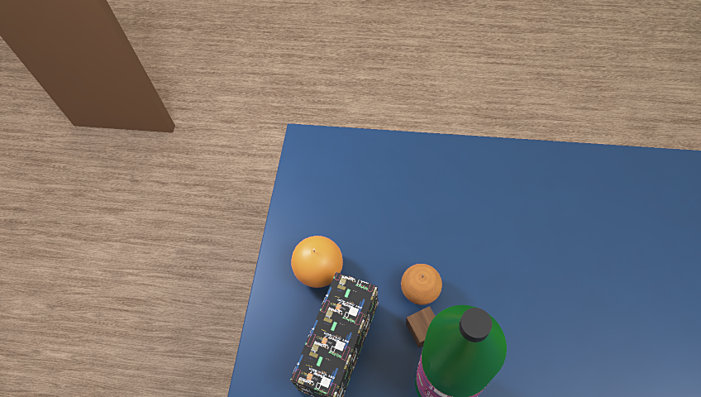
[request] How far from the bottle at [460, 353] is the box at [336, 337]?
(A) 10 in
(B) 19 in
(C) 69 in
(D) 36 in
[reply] A
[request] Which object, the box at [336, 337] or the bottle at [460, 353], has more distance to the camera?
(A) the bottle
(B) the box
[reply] B
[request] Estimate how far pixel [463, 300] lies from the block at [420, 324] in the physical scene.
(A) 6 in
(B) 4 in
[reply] B
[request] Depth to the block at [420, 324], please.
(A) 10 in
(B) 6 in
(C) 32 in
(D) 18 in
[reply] C
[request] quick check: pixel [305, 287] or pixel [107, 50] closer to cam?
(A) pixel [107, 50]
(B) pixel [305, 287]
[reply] B
